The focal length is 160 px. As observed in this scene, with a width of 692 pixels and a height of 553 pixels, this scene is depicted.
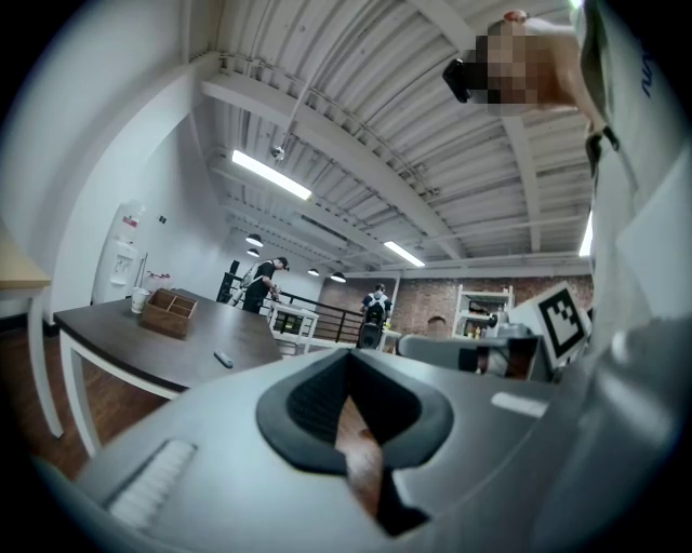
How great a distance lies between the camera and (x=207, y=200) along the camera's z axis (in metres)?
2.82

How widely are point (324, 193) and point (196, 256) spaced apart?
3.73 meters

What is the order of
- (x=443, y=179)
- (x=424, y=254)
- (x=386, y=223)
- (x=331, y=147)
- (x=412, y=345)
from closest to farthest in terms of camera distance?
(x=412, y=345) < (x=331, y=147) < (x=443, y=179) < (x=386, y=223) < (x=424, y=254)

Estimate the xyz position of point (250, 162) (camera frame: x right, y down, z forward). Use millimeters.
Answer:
(-1226, -1389, 1671)

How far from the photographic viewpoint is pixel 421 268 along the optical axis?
14.769 ft

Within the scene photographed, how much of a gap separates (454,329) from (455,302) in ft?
3.09

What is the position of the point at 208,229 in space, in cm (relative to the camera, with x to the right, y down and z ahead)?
(-370.5, -112.1, 352.3)

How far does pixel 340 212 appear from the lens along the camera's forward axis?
3476mm

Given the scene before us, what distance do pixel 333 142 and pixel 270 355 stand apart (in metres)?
2.02

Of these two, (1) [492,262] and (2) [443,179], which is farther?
(1) [492,262]

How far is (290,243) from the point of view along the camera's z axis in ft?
17.01

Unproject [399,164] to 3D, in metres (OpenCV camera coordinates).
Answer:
(0.711, -1.439, 1.911)

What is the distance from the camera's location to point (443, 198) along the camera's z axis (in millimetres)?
2201

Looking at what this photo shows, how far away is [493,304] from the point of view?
270.5cm

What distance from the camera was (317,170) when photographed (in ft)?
7.80

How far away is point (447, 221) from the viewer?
8.883 feet

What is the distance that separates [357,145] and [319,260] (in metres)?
3.95

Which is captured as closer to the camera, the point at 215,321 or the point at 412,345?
the point at 412,345

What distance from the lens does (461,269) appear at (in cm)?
354.6

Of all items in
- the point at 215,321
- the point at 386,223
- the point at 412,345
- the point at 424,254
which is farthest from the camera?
the point at 424,254

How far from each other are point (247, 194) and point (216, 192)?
759 millimetres

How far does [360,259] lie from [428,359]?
5.19 metres

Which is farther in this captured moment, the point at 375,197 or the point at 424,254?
the point at 424,254
